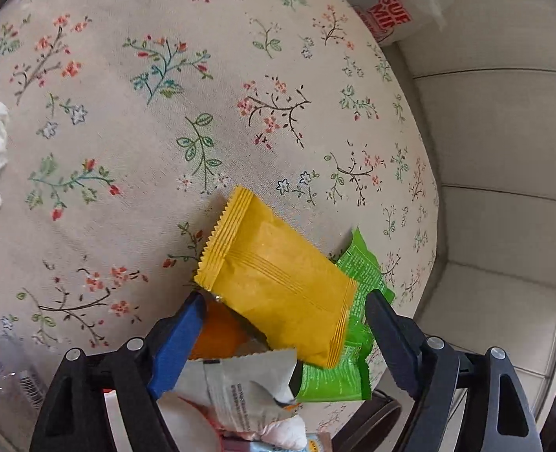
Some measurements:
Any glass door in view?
No

How far is the spot at pixel x=142, y=207 located from the yellow wrapper at x=275, y=286? Reply in plain English.
Close to 7.9 cm.

